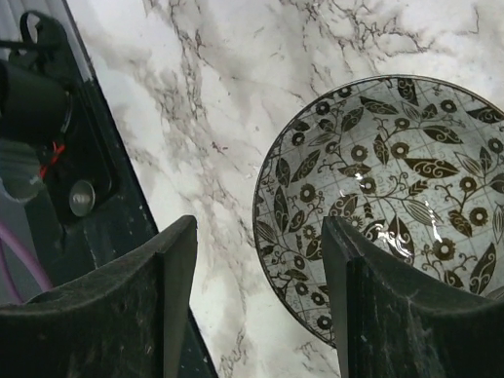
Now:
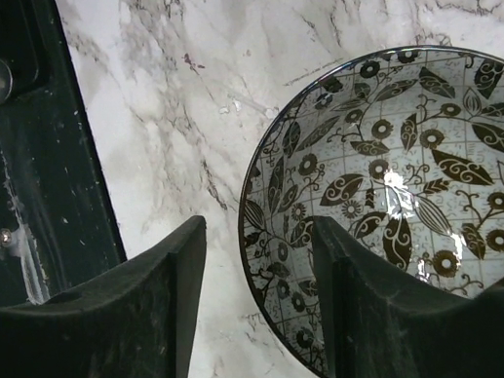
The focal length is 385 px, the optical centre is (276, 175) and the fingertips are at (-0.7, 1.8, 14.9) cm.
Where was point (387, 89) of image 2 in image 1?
[346, 120]
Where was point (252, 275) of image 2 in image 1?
[271, 277]
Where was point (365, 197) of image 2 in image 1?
[363, 211]
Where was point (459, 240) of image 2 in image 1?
[449, 226]
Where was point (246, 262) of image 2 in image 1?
[265, 268]
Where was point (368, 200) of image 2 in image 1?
[366, 213]
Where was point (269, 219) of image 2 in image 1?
[281, 236]
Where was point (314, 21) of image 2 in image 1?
[299, 93]
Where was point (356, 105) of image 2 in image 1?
[329, 138]
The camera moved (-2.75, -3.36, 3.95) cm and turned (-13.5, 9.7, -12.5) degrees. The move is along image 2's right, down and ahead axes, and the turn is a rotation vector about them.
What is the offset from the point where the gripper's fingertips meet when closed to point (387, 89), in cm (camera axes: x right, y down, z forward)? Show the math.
In image 1: (346, 120)
Lens distortion: small
Corrected for the turn = (346, 120) rotated by (13.5, -9.7, 12.5) degrees = (303, 35)
Shift in x = 303 - 387 = -84 px
Pixels from centre = 303 - 276 = 27 px
Depth = (focal length × move right - pixels from centre × move ahead) / shift = (385 × (-2.75) - 27 × 3.95) / (-84) = (-1058.75 - 106.65) / (-84) = -1165.4 / (-84) = 13.9 cm
Right of the camera = (x - centre x) × depth / focal length = (387 - 276) × 13.9 / 385 = 4.0 cm
Down from the camera = (y - centre y) × depth / focal length = (89 - 175) × 13.9 / 385 = -3.1 cm
Offset = (right, down, depth) - fingertips = (4.0, -3.1, 13.9) - (-0.7, 1.8, 14.9) = (4.7, -4.9, -1.0) cm
Between the fingers? no
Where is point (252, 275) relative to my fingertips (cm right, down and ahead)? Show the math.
In image 1: (271, 277)
Lens distortion: small
Corrected for the turn = (271, 277) rotated by (13.5, -9.7, 12.5) degrees = (194, 175)
Shift in y = 175 - 275 = -100 px
Pixels from centre = 175 - 175 = 0 px
Depth = (focal length × move down - pixels from centre × move ahead) / shift = (385 × (-3.36) - 0 × 3.95) / (-100) = (-1293.6 - 0) / (-100) = -1293.6 / (-100) = 12.9 cm
Right of the camera = (x - centre x) × depth / focal length = (252 - 276) × 12.9 / 385 = -0.8 cm
Down from the camera = (y - centre y) × depth / focal length = (275 - 175) × 12.9 / 385 = 3.4 cm
Offset = (right, down, depth) - fingertips = (-0.8, 3.4, 12.9) - (-0.7, 1.8, 14.9) = (-0.1, 1.6, -2.0) cm
Between the fingers? yes
